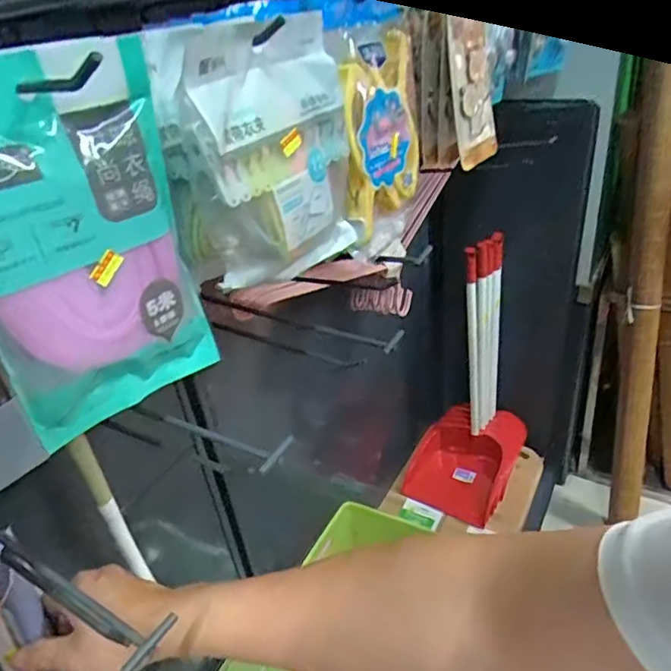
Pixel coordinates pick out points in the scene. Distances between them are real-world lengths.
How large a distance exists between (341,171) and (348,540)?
1102 millimetres

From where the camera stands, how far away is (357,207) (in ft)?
1.726

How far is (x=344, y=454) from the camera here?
66.73 inches

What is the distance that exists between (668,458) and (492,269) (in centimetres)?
101.2

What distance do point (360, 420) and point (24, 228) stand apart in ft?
4.695

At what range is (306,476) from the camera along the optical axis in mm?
1606

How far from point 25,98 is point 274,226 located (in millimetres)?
171

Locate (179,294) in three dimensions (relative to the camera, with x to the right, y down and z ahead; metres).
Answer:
(-0.109, -0.028, 0.389)

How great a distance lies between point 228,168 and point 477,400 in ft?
4.899

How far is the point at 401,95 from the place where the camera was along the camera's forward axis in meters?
0.541

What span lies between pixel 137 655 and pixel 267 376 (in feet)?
4.055

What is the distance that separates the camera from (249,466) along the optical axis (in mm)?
1459

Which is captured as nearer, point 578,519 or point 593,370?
point 578,519

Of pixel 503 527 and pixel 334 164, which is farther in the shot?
pixel 503 527

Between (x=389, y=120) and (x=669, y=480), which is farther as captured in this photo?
(x=669, y=480)

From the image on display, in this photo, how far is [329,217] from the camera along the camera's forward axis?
0.459 m

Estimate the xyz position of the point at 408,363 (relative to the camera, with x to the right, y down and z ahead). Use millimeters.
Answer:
(212, 80, 1615)

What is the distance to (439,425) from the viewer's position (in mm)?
1746

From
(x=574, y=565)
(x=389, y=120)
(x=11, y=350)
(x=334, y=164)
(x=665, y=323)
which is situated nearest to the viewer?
(x=574, y=565)

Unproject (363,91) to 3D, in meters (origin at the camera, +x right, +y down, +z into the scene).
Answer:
(0.024, -0.213, 0.488)

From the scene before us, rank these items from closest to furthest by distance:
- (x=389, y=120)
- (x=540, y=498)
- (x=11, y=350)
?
1. (x=11, y=350)
2. (x=389, y=120)
3. (x=540, y=498)

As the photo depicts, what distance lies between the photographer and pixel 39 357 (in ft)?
1.106

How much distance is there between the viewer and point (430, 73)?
2.276 ft
